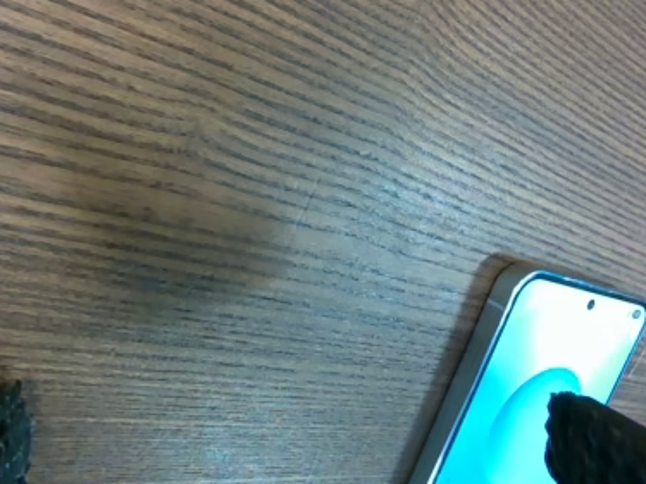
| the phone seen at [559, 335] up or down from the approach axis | down |
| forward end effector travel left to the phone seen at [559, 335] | 2 inches |
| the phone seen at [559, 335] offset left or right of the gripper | right: 3 inches |
